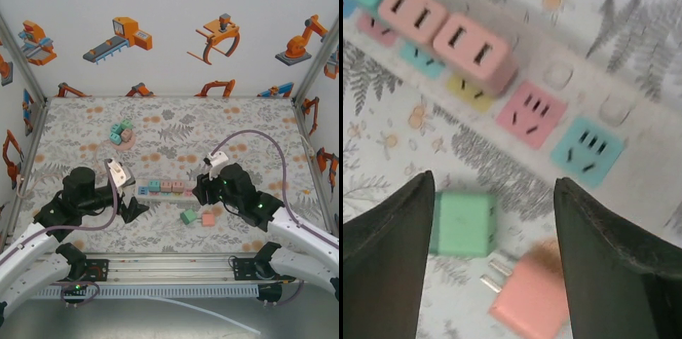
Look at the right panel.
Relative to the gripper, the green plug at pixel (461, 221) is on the left.
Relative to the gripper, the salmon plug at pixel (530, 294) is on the right.
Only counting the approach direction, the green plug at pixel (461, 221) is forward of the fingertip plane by 1.7 inches.
